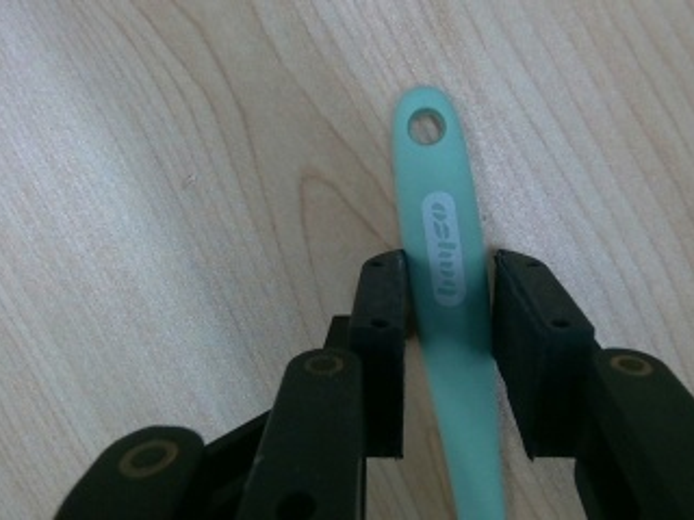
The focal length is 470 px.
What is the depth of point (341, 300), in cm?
11.2
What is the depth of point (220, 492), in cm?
6.0
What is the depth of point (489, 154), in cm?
10.8
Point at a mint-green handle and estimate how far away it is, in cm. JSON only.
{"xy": [437, 193], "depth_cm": 10.5}
